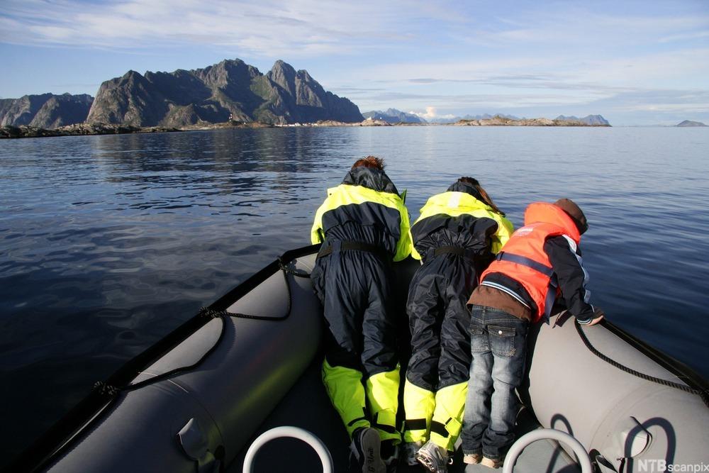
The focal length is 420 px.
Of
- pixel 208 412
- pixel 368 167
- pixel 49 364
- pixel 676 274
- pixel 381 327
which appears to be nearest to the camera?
pixel 208 412

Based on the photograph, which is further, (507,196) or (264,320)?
(507,196)

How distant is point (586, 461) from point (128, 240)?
8.11m

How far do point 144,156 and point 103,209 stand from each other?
1875cm

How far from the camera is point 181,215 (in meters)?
9.84

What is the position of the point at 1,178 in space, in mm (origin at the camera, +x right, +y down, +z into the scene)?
(-13599, -2237, 16203)

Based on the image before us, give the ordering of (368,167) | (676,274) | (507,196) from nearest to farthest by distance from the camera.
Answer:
(368,167) → (676,274) → (507,196)

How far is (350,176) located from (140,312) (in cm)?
333

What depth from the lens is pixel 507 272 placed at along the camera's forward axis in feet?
8.15

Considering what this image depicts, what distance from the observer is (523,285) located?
242cm

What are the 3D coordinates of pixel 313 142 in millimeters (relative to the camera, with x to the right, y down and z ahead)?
(-4223, -9528, 42875)

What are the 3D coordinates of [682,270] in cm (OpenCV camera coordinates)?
(509, 53, 654)

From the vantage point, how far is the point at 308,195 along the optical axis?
12797 mm

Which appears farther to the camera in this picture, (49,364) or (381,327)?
(49,364)

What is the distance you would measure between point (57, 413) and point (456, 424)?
314 cm

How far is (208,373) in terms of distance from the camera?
2.34 metres

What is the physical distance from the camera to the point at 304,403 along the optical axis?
119 inches

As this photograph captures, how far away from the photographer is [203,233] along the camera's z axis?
835cm

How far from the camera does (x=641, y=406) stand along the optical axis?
2.08 metres

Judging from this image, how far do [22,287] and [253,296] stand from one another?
444 cm

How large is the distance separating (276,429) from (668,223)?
34.9 ft

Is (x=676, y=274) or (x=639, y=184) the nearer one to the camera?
(x=676, y=274)

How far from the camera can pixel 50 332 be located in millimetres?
4535
